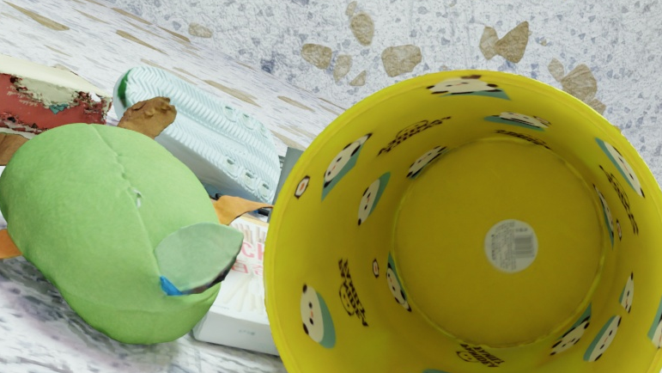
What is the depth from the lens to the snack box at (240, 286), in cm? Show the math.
Opposite edges: (245, 216), (245, 350)
Real size across the line of sight: about 9.7 cm
Size in the image = 350 - 216 = 134 px
Focal length: about 790 px
Distance from the camera = focal length * real size / size in the image = 790 * 9.7 / 134 = 57.2 cm
